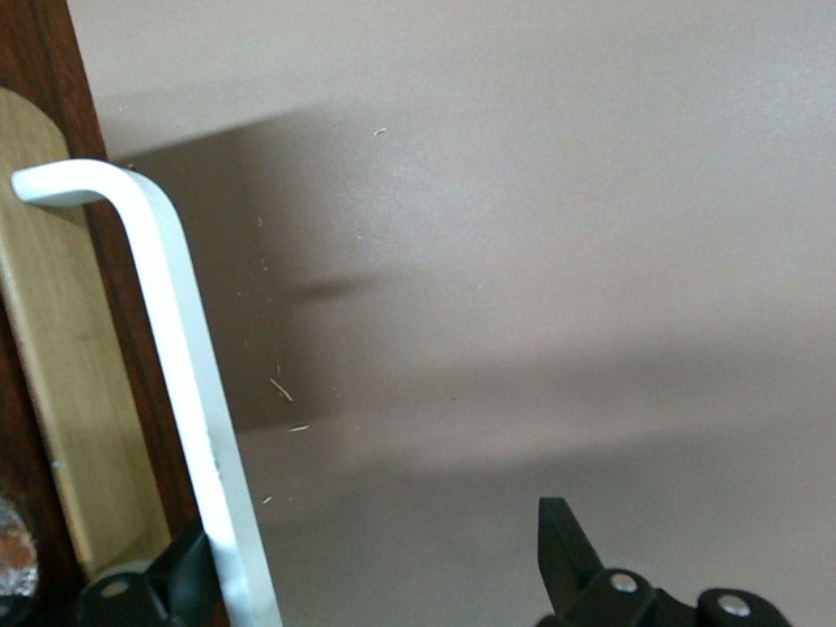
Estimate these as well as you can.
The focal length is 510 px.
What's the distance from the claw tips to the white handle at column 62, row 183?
13.0 cm.
